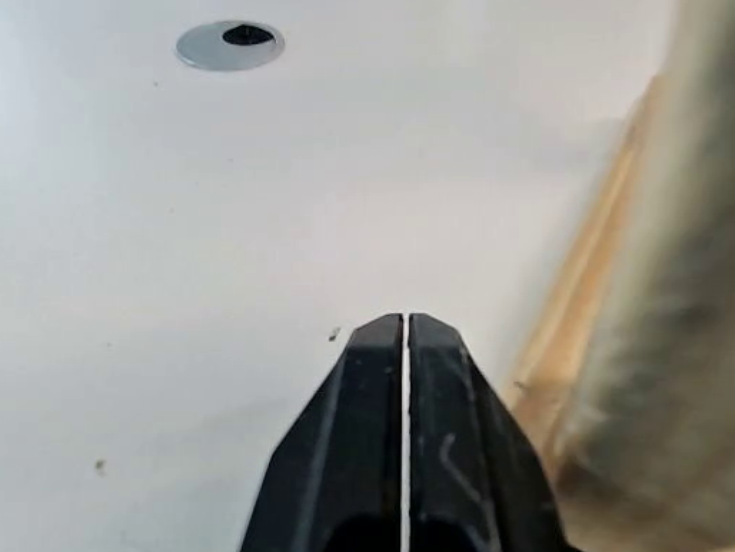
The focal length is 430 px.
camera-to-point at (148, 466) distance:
121 mm
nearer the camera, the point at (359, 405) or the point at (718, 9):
the point at (718, 9)
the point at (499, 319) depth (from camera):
141 mm
